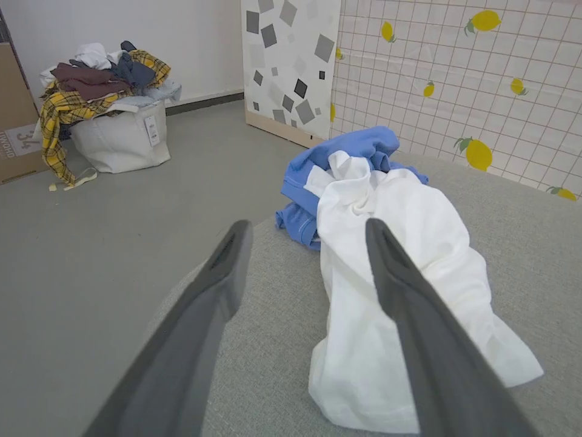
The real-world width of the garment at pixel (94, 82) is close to 0.105 metres.
